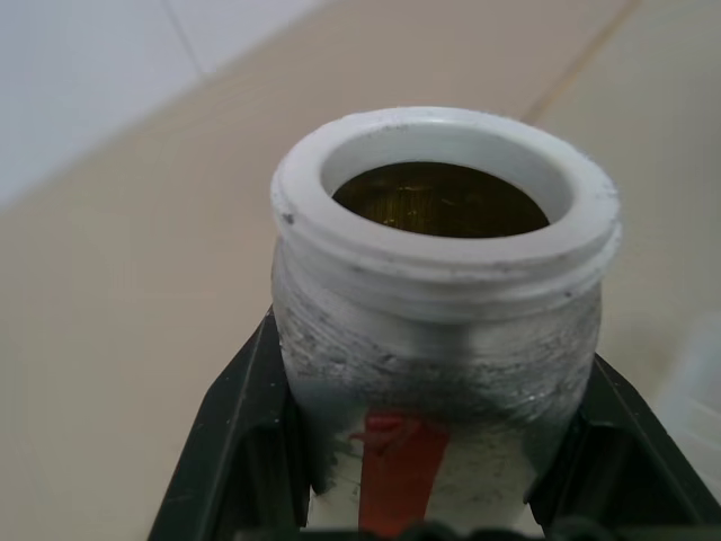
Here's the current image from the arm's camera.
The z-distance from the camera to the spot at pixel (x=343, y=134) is 6.2 cm.
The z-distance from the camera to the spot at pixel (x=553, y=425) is 6.0 cm.
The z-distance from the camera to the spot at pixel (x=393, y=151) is 6.6 cm.
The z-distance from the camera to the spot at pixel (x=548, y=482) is 6.8 cm.
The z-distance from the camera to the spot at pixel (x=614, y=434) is 6.1 cm.
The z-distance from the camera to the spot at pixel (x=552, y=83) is 34.8 cm.
